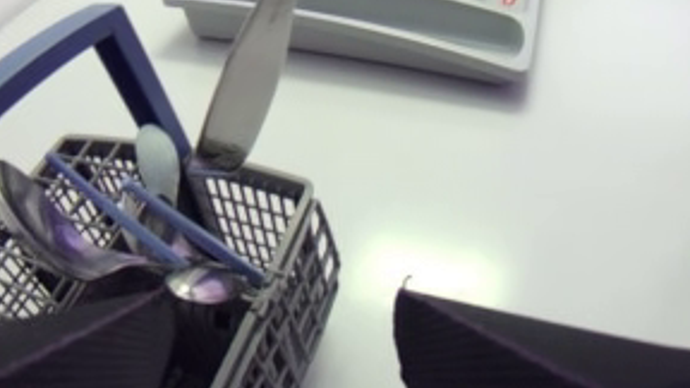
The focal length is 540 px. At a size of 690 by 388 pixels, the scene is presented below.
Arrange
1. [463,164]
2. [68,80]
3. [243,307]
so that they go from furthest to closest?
[68,80] → [463,164] → [243,307]

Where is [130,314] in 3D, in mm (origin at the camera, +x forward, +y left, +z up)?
(82, 34, -20)

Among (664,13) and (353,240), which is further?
(664,13)

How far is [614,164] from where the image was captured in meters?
0.39

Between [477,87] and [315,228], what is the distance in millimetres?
276

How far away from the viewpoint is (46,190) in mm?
251

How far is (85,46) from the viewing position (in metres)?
0.17

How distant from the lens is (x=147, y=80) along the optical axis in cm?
20.9

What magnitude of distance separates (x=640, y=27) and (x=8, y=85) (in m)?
0.59

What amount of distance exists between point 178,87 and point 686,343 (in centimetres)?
47.0

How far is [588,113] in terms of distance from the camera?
0.43 metres

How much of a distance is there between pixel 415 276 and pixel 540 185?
12.2cm

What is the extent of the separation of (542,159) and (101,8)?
329 millimetres

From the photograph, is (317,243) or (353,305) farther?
(353,305)

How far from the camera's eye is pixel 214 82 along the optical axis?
49.0cm

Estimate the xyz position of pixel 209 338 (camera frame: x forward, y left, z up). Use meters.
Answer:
(0.238, 0.061, -0.067)

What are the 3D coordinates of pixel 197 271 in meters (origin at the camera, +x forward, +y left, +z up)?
(0.207, 0.057, -0.031)

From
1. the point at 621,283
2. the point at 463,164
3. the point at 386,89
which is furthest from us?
the point at 386,89

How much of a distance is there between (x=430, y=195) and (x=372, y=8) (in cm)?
23.1

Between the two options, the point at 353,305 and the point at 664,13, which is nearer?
the point at 353,305

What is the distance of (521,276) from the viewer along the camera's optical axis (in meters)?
0.33

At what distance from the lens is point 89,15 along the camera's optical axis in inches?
6.83

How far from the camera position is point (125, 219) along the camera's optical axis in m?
0.20
